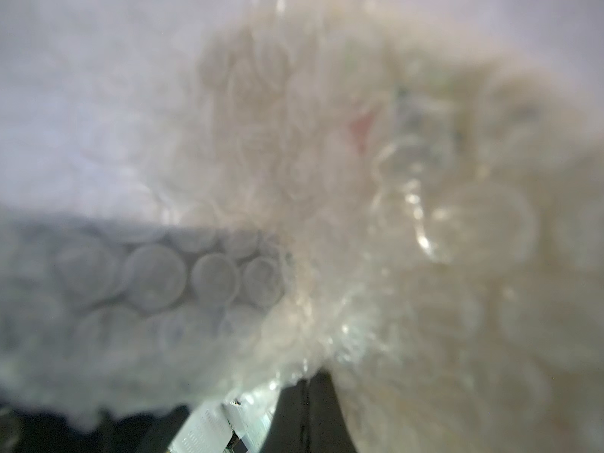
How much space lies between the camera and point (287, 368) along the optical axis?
0.080 m

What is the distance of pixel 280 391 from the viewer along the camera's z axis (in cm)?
8.3

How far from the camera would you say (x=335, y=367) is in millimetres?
81

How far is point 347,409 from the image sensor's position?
83 millimetres

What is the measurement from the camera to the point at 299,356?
0.079 m

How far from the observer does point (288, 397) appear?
7.3 centimetres

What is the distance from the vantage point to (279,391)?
0.271 ft
